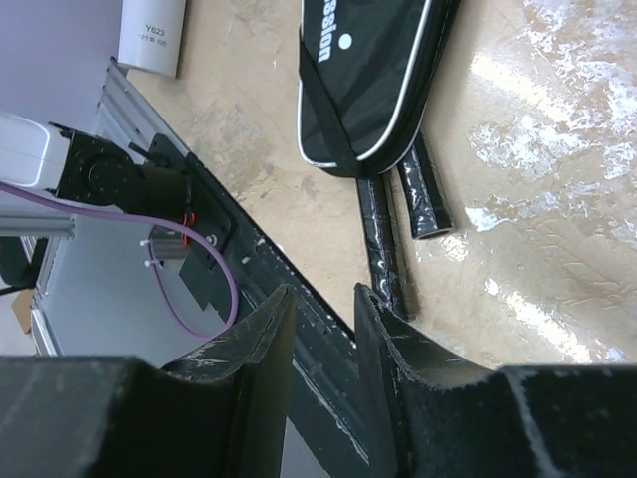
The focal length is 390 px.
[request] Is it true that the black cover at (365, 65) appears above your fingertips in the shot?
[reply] yes
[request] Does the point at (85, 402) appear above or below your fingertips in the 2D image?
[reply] below
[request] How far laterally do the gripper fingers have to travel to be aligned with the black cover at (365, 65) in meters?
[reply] right: 0.029
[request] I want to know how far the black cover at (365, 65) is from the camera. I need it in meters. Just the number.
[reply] 0.276
